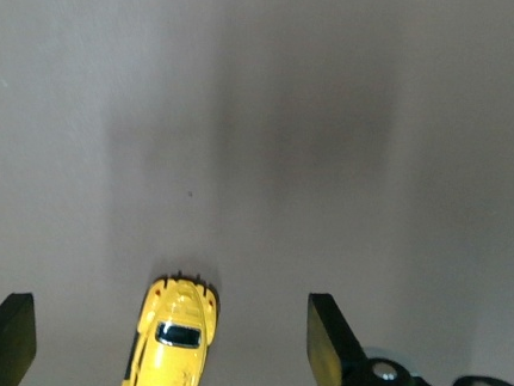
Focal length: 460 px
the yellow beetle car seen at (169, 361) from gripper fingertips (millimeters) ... 116
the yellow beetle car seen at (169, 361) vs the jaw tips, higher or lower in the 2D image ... lower
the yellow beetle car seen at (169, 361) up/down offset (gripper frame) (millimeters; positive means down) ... 77
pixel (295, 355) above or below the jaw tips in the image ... below
